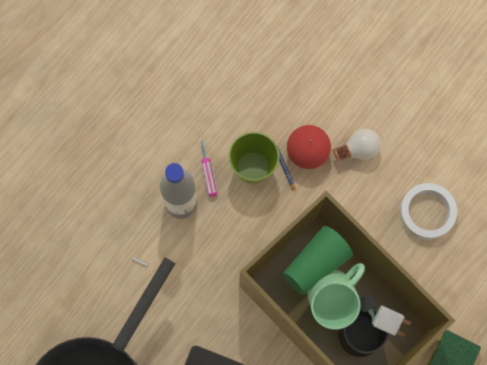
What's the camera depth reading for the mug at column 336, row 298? 5.6 feet
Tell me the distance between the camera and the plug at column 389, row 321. 5.4 feet
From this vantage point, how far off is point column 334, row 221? 5.7 feet
